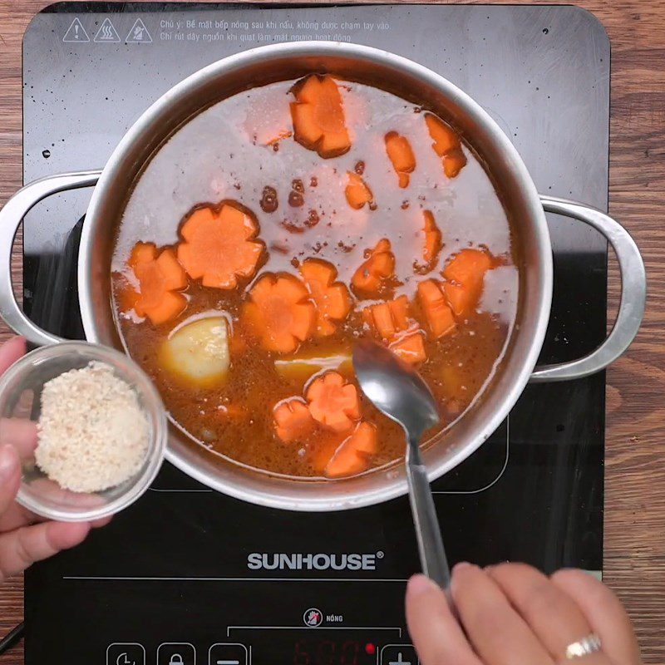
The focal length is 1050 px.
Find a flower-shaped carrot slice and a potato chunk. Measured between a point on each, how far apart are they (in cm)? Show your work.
Flower-shaped carrot slice: pixel (219, 246), depth ≈ 49.1 cm
Potato chunk: pixel (199, 352), depth ≈ 49.7 cm
Offset across the image ≈ 5.1 cm
Depth offset = 49.7 - 49.1 = 0.6 cm
Straight-line distance = sqrt(offset across the image^2 + depth offset^2) = sqrt(5.1^2 + 0.6^2) = 5.1 cm
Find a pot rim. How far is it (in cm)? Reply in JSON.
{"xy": [496, 138], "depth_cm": 46.7}
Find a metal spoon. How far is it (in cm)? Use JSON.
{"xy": [413, 420], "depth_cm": 48.6}
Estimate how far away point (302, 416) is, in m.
0.50
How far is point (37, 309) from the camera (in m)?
0.51
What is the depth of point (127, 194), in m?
0.49
